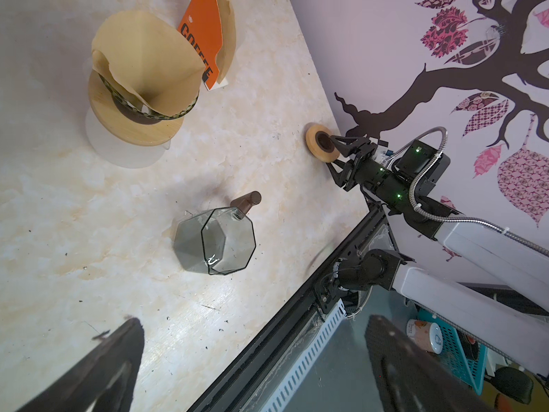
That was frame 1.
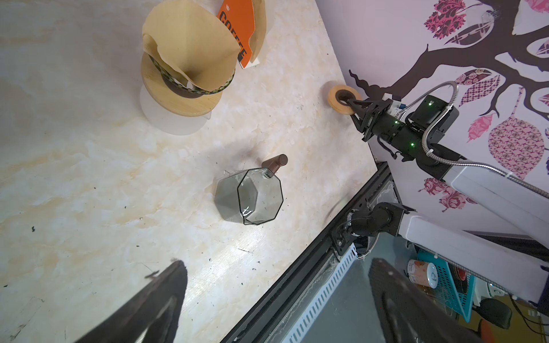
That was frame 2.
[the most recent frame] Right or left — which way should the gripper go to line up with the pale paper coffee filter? left
